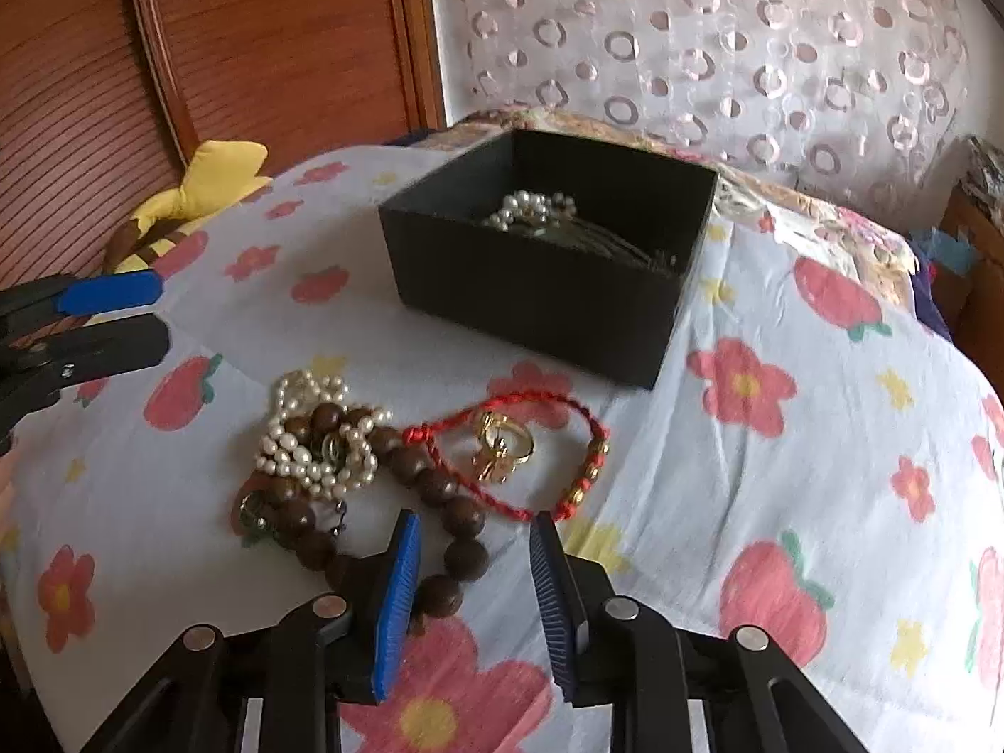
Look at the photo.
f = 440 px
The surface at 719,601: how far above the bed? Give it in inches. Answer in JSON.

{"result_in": 0.0}

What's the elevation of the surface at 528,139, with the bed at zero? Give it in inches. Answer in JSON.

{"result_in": 2.0}

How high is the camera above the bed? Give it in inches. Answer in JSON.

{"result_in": 5.2}

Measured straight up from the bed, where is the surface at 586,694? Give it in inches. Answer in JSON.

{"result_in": 2.0}

